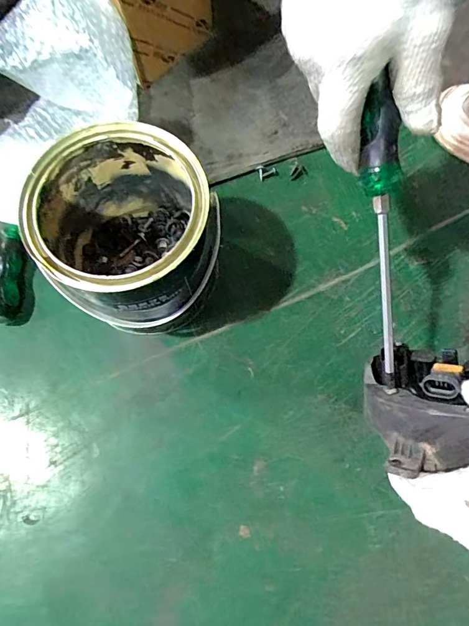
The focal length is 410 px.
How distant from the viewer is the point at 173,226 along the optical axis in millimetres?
470

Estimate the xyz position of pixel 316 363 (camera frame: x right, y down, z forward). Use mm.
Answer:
(92, 56, 465)

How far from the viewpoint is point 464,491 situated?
0.876 ft

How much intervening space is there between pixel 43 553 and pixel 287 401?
0.941ft

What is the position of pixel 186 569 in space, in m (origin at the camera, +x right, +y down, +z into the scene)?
(-0.047, 0.250, 0.404)

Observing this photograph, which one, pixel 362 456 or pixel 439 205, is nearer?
pixel 362 456

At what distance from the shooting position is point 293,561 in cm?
40.7

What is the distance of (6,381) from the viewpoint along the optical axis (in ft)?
1.494

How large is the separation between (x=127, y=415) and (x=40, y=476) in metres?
0.105

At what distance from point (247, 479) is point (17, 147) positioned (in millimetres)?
461

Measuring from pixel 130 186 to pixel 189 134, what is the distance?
129 mm

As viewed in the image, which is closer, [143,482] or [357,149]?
[357,149]

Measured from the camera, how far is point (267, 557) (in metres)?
0.408

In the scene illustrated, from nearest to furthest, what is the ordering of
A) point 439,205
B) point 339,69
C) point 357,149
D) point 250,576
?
1. point 339,69
2. point 357,149
3. point 250,576
4. point 439,205

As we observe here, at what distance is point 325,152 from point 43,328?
1.339 ft

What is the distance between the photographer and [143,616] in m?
0.392

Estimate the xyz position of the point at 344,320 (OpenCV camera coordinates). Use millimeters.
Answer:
(127, 9, 479)

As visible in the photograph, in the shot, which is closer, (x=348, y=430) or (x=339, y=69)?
(x=339, y=69)

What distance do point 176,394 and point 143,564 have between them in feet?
0.543

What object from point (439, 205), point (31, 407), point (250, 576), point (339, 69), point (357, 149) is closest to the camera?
point (339, 69)

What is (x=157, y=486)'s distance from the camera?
42.6 centimetres

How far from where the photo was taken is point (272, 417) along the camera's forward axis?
448mm

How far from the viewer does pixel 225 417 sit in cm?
44.8
